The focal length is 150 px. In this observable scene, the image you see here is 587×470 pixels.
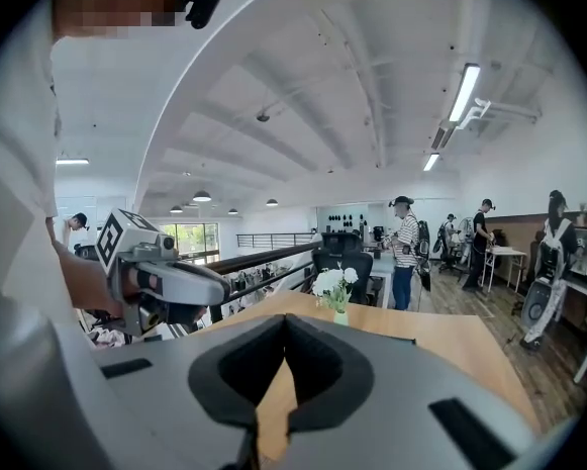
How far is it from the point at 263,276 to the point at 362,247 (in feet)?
17.250

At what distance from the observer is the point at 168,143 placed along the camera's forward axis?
1133mm

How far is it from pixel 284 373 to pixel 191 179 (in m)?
6.255

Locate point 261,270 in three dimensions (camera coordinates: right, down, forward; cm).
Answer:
(-128.3, 140.9, 585.7)

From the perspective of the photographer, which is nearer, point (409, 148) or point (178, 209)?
point (409, 148)

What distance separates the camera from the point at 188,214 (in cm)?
558.4

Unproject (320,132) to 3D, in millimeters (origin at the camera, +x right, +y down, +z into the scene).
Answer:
(693, -2525, 3373)

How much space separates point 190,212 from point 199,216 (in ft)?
1.471

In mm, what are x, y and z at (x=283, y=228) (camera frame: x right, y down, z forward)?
(-423, -257, 6359)

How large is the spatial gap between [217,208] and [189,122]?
162.28 inches

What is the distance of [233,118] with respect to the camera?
108.24 inches

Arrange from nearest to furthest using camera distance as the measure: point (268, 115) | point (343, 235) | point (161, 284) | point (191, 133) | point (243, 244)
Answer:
1. point (161, 284)
2. point (343, 235)
3. point (268, 115)
4. point (191, 133)
5. point (243, 244)

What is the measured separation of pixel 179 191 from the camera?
5.304m

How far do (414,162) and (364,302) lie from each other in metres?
5.733

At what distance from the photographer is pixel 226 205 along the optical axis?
6.446 meters

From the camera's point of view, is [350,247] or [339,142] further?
[339,142]

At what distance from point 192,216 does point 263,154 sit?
3979 mm

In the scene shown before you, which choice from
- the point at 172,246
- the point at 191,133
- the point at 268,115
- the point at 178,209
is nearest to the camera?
the point at 172,246

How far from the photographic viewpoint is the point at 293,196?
634.3 centimetres

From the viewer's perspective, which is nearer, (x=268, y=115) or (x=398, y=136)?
(x=268, y=115)

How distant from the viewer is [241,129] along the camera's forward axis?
3.024 metres

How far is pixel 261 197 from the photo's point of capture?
6.886m

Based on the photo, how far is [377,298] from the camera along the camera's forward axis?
1294 millimetres
